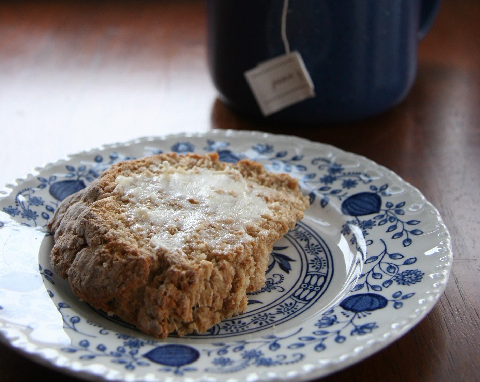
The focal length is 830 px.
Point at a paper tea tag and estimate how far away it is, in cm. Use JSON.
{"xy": [280, 83], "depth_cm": 41.6}
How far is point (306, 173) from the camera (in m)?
0.38
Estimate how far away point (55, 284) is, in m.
0.30
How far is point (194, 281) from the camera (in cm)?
27.7
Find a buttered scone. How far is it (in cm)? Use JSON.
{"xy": [174, 238], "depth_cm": 29.3}
